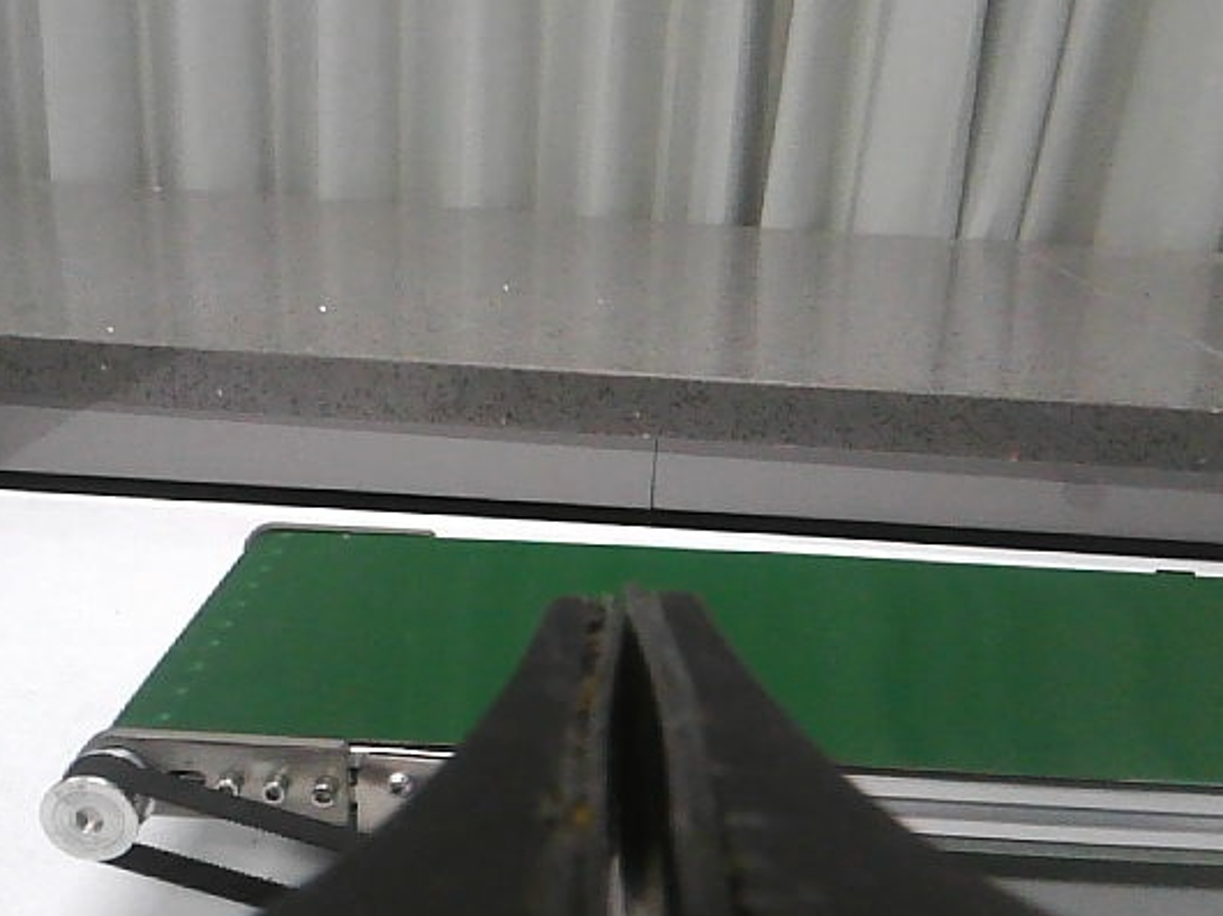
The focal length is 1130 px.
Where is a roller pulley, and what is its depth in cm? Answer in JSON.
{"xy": [91, 813], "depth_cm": 32.1}
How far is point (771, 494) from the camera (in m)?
0.674
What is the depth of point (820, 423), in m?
0.650
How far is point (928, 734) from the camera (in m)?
0.363
